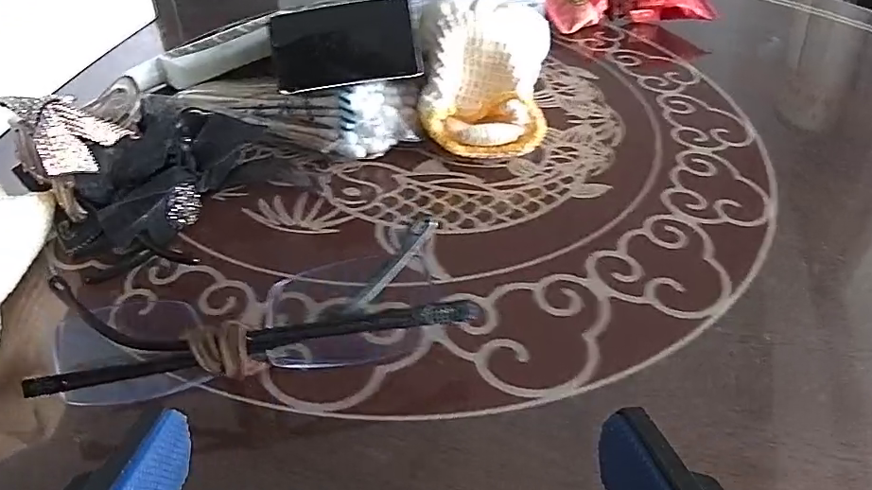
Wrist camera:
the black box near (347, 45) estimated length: 5.8 cm
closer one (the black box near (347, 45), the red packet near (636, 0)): The black box
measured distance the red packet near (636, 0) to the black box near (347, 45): 21.7 cm
